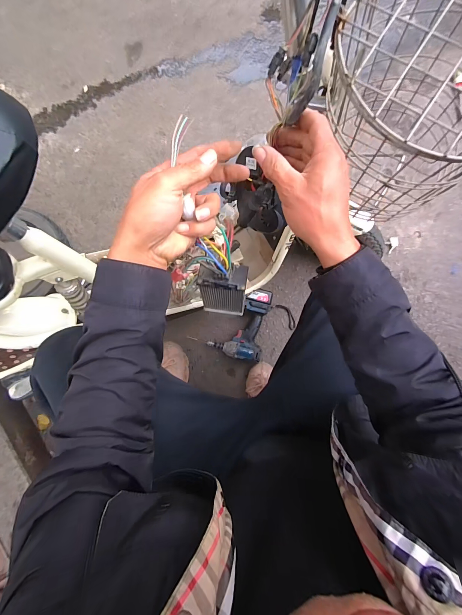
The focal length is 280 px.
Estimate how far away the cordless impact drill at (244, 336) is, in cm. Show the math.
Edges: (255, 290), (239, 360)
True size ≈ 24.0 cm
Size in pixels = sqrt((255 - 239)^2 + (360 - 290)^2) = 72 px
Distance = focal length * true size / size in pixels = 280 * 24.0 / 72 = 93.3 cm
